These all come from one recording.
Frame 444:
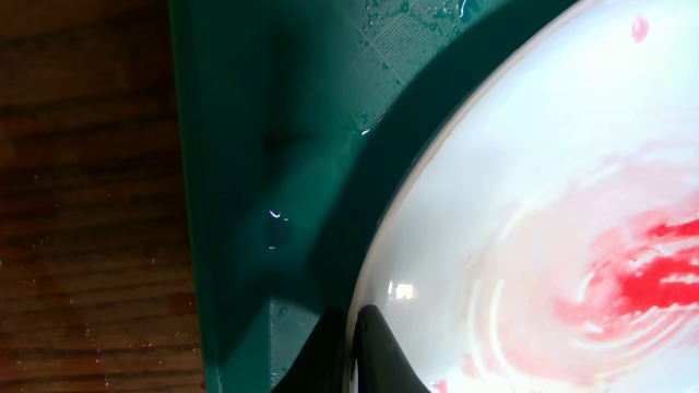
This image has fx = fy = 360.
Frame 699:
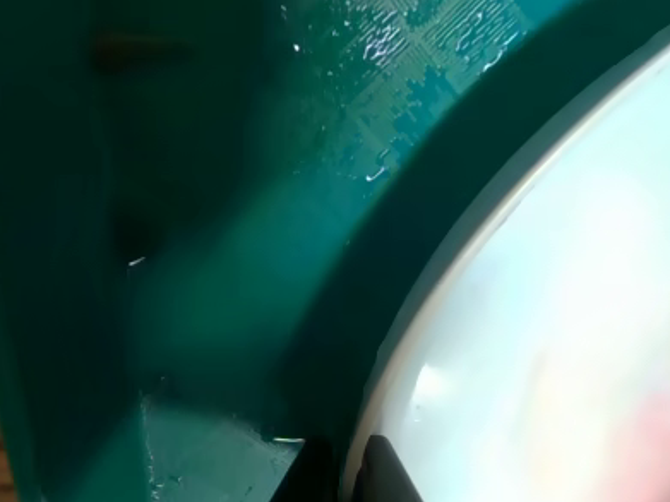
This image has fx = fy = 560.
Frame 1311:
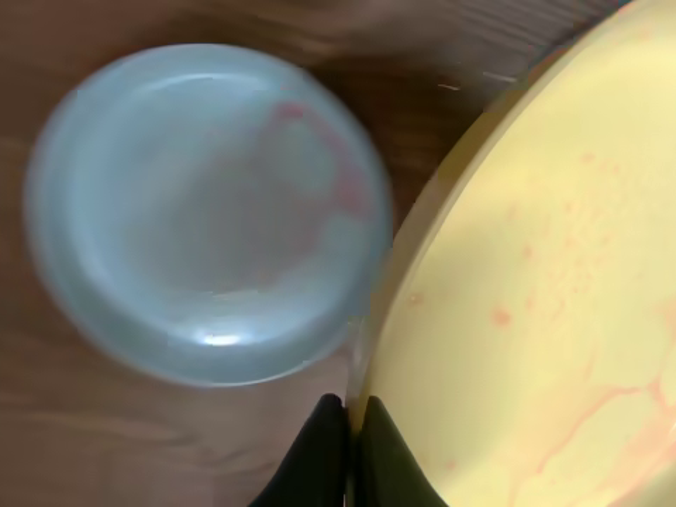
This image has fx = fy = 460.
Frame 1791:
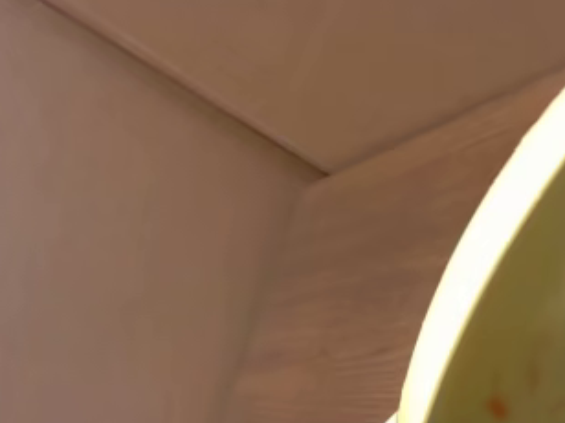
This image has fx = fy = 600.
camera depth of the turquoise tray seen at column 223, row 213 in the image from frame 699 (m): 0.078
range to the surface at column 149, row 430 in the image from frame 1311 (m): 0.301
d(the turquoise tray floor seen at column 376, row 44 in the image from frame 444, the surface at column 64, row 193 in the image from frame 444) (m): 0.077
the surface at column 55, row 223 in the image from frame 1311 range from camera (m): 0.249
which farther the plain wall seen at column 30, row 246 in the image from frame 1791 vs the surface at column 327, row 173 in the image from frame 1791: surface at column 327, row 173 in the image from frame 1791
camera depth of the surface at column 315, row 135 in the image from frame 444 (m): 0.082
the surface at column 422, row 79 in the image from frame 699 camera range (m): 0.076
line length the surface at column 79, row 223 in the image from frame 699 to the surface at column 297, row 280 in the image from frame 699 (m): 0.031
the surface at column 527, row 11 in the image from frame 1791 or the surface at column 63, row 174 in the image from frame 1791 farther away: surface at column 63, row 174 in the image from frame 1791
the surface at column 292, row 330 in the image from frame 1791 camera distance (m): 0.721
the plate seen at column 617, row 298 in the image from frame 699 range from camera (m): 0.095
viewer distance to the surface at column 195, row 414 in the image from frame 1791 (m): 0.781
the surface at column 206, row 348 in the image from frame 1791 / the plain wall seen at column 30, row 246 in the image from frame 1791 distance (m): 0.239
